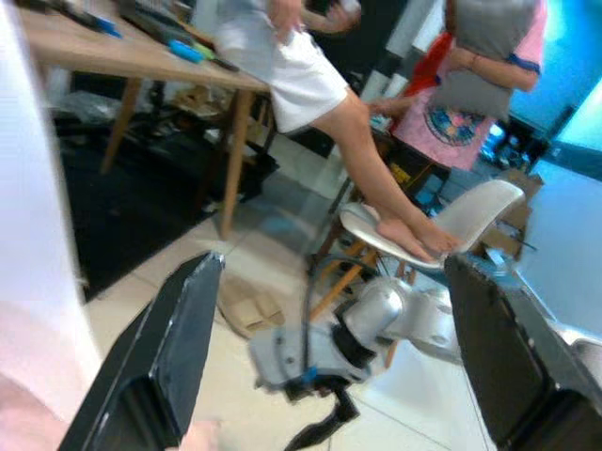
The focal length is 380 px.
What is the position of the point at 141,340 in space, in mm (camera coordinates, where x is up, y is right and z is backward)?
(-22, -31, -72)

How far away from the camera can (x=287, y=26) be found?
995 millimetres

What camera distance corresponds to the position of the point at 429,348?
341mm

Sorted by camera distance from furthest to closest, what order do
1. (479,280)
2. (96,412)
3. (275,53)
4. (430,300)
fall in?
(275,53) > (430,300) > (479,280) > (96,412)

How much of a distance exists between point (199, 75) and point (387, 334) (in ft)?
2.234

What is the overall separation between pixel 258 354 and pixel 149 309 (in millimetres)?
299

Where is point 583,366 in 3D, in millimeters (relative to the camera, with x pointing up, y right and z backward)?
(-25, 49, -67)

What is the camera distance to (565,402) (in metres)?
0.065

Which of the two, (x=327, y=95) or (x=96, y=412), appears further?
(x=327, y=95)

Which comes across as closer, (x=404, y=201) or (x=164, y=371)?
(x=164, y=371)

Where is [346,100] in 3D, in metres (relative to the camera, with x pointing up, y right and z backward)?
(0.357, 0.116, -1.102)

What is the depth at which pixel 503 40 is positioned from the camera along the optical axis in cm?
119.6

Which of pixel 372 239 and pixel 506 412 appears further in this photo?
pixel 372 239

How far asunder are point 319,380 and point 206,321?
0.899 ft

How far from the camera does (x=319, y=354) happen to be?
34.7 cm

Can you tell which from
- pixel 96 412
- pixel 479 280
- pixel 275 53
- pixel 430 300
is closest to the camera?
pixel 96 412

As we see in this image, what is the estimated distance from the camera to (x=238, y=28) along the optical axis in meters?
1.038

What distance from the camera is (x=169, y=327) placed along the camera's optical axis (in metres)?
0.074

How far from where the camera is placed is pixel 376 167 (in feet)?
3.843

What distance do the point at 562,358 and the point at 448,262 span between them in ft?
0.155

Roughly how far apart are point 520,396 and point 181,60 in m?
0.894

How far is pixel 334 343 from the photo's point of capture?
1.176 ft
